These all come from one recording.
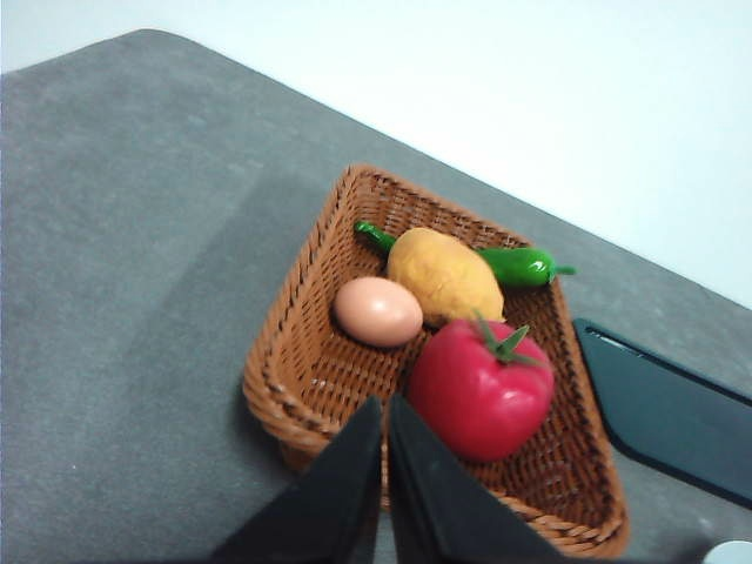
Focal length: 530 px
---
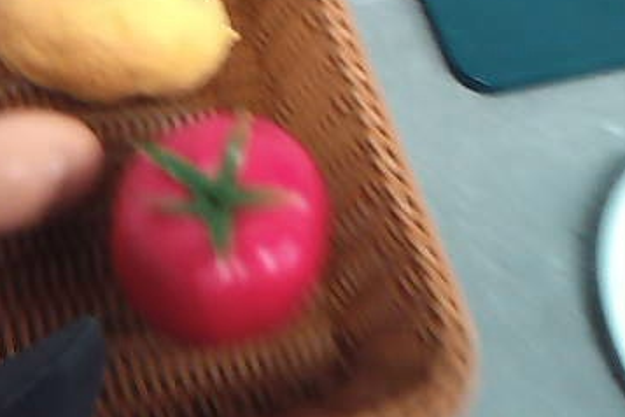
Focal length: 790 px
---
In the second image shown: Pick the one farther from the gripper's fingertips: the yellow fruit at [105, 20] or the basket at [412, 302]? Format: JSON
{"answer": "yellow fruit"}
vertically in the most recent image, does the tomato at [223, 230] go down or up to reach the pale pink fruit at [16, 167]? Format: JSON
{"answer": "up"}
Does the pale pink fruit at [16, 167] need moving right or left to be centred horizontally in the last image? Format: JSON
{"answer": "right"}
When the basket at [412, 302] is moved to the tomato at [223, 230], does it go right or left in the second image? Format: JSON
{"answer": "left"}
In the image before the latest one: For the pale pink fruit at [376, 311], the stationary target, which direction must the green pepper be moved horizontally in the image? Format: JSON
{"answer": "left"}
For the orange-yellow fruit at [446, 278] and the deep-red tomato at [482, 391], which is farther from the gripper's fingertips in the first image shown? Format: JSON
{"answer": "orange-yellow fruit"}
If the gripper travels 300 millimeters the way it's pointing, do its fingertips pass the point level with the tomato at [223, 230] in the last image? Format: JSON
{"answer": true}
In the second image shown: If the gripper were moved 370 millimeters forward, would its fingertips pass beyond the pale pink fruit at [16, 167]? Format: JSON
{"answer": true}
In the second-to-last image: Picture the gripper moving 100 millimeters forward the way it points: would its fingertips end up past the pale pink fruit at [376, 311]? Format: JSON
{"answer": false}
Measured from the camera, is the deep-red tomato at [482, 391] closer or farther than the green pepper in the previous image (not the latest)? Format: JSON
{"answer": "closer"}
